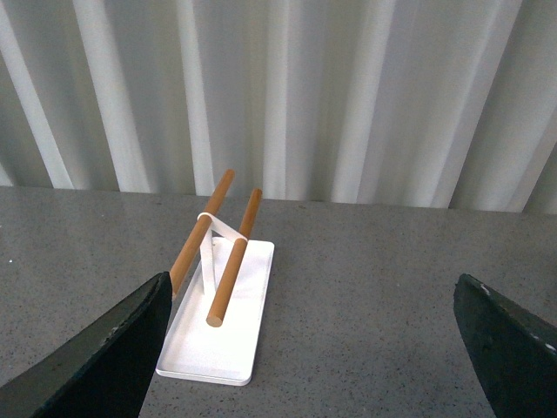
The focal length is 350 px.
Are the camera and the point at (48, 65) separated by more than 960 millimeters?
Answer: Nope.
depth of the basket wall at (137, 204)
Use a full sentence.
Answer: This photo doesn't show any basket wall.
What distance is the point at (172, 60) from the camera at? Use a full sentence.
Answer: The point at (172, 60) appears at a camera distance of 595 millimeters.
